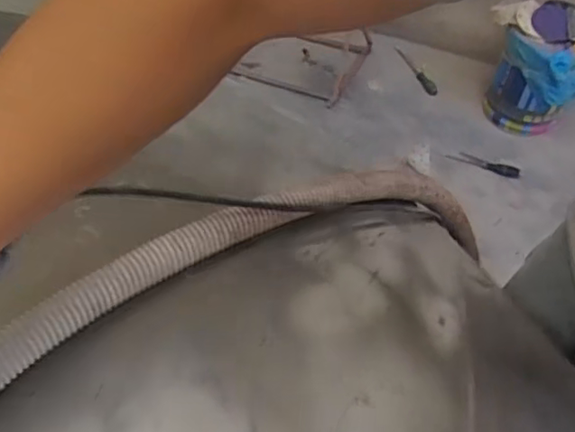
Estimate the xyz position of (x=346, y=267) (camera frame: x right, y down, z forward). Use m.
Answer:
(0.058, 0.050, 0.565)

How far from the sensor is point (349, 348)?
0.50 meters

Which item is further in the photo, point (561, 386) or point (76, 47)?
point (561, 386)

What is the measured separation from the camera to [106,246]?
554 mm

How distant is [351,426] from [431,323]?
0.448 feet

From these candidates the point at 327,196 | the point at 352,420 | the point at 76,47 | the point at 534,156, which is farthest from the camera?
the point at 534,156

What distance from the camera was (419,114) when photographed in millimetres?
2026

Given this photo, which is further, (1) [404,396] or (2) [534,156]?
(2) [534,156]

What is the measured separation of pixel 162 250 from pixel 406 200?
307 mm

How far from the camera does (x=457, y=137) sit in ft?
6.20

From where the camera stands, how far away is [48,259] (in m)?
0.52

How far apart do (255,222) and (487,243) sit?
1.36 meters

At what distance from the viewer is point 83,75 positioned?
259 millimetres

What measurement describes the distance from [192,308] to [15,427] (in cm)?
16.0

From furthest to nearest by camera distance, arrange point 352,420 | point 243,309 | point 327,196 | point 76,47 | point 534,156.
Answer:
point 534,156
point 327,196
point 243,309
point 352,420
point 76,47

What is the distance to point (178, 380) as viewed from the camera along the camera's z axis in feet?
1.51

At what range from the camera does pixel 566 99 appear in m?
1.70

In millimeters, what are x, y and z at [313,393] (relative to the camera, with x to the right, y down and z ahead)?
(21, 145, 469)

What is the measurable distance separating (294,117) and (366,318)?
1.052 ft

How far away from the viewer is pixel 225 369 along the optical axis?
47.3 centimetres

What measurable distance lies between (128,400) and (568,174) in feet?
5.41

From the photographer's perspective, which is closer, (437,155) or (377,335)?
(377,335)

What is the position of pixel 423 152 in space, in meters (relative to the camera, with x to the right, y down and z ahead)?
(0.437, -0.204, 1.844)
